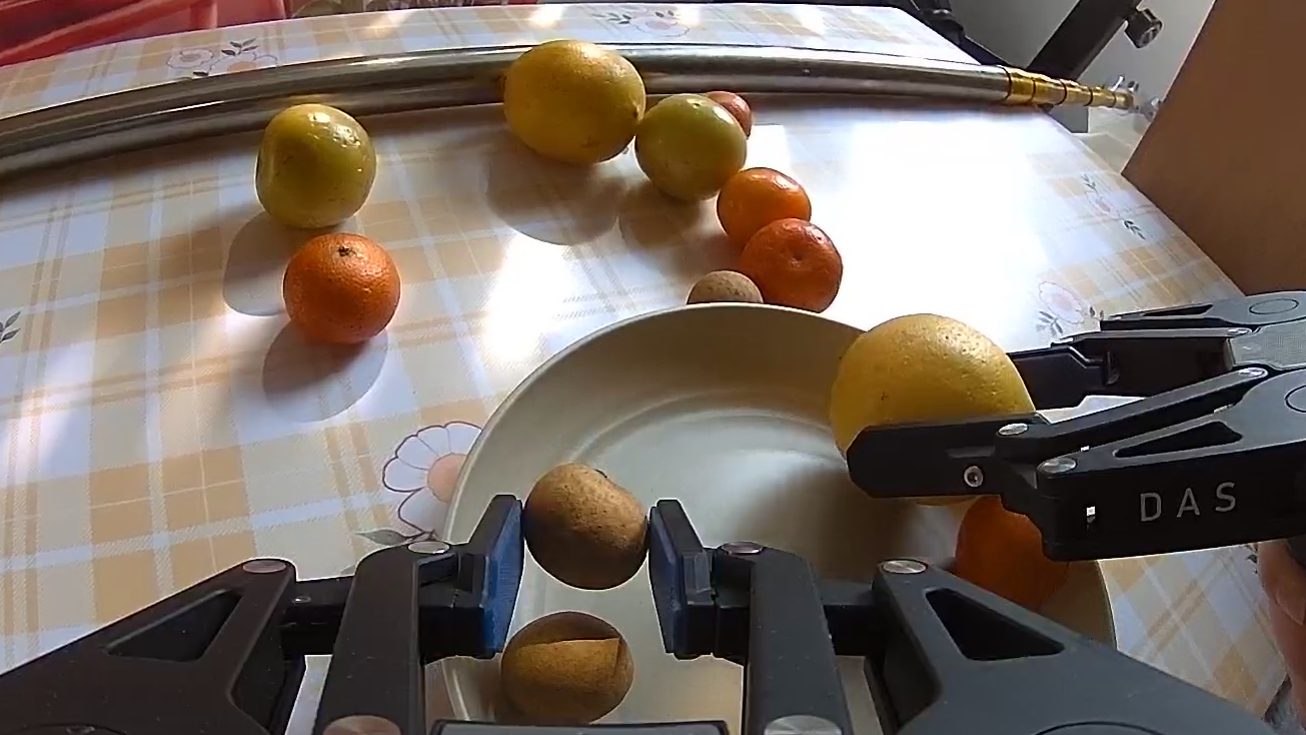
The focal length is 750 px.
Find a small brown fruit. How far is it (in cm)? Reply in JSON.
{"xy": [584, 526], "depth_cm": 14.1}
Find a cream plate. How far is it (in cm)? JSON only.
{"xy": [696, 382], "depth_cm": 23.6}
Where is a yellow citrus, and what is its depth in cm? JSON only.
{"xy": [573, 100], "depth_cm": 29.8}
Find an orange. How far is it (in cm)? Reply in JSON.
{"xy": [1002, 550], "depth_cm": 18.4}
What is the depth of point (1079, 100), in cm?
54.5
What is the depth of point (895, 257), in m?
0.33
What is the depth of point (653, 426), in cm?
22.6
